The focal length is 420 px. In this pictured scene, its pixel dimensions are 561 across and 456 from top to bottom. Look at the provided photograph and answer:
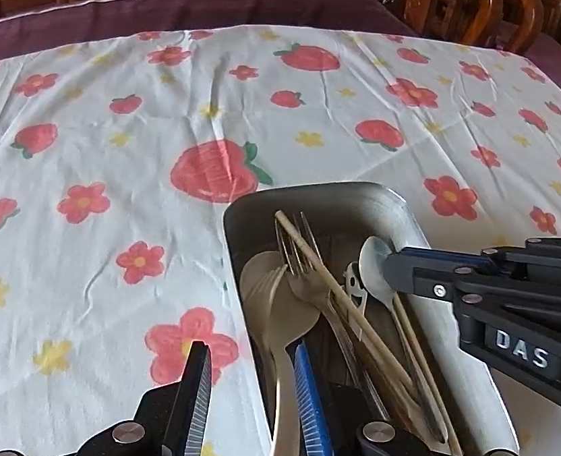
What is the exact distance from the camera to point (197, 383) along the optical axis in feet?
0.331

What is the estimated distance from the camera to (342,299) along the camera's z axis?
24.6 centimetres

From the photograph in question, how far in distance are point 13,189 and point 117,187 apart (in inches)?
4.00

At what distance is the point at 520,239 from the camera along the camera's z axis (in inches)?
13.26

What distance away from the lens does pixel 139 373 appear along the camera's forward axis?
0.743 feet

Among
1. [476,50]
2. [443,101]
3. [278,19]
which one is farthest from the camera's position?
[278,19]

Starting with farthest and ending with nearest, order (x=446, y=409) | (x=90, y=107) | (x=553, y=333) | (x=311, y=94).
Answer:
1. (x=311, y=94)
2. (x=90, y=107)
3. (x=446, y=409)
4. (x=553, y=333)

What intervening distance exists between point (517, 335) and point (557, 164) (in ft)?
1.453

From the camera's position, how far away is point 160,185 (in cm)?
32.9

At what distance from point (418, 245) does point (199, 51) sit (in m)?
0.383

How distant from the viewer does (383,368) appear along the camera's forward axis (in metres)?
0.233

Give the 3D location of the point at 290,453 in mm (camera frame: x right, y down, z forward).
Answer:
(5, 93, 154)

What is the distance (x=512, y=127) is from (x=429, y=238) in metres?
0.270

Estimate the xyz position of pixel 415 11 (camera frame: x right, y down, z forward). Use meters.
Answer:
(0.347, -0.550, 0.915)

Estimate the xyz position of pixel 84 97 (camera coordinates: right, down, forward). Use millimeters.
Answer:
(-214, -148, 408)

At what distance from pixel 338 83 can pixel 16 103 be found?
1.246 ft

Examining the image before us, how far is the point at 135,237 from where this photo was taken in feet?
0.957

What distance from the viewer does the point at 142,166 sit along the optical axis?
0.342 meters

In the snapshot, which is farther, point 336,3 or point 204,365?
point 336,3

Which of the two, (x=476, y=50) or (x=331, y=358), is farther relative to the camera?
(x=476, y=50)

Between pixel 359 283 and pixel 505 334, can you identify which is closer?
pixel 505 334

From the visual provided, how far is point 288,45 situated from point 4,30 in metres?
0.808

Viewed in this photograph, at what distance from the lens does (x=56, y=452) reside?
18.6cm
